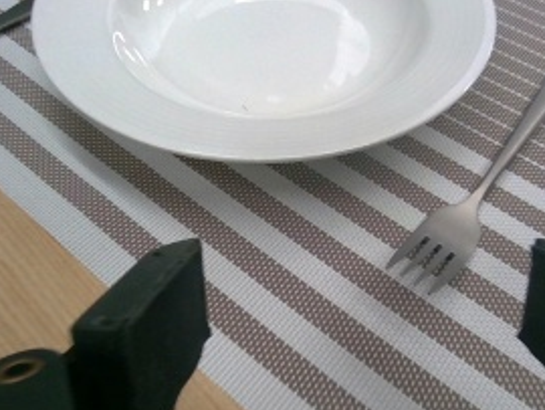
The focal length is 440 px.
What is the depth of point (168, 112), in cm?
17.2
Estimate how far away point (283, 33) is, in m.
0.237
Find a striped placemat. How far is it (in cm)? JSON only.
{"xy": [388, 376], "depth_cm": 15.3}
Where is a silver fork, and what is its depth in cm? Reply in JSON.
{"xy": [439, 247], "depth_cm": 17.3}
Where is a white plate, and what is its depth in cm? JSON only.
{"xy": [231, 79], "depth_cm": 21.8}
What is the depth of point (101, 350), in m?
0.063
